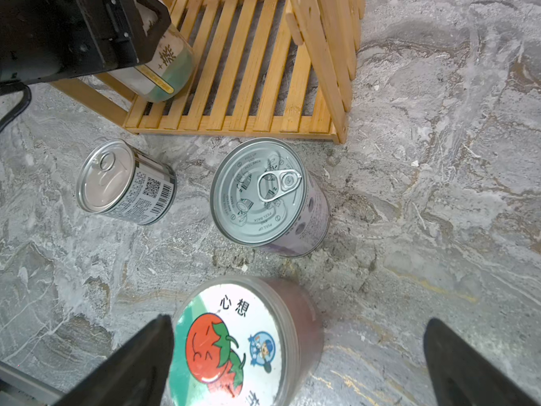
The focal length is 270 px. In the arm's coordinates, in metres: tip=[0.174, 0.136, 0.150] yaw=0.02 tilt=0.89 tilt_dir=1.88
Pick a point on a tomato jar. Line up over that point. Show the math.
Tomato jar: at (247, 330)
Spot straight below the gripper: (355, 310)
Gap right in the picture ≈ -0.051 m
Gap up in the picture ≈ -0.007 m
Picture right, in the arm's axes = (cos(yaw), sin(yaw)) = (cos(0.02), sin(0.02)) = (1.000, 0.020)
Picture up, in the arm's axes = (-sin(yaw), cos(yaw)) = (-0.020, 1.000)
Move = gap right × picture right + gap up × picture up = -0.051 × (1.000, 0.020) + (-0.007) × (-0.020, 1.000) = (-0.051, -0.008) m
Target = tip + move = (0.174, 0.136) + (-0.051, -0.008) = (0.123, 0.128) m
Distance to move = √((-0.051)² + (-0.008)²) = 0.052 m
Lined up already (within 0.02 m)? 0.052 ≥ 0.02, so no
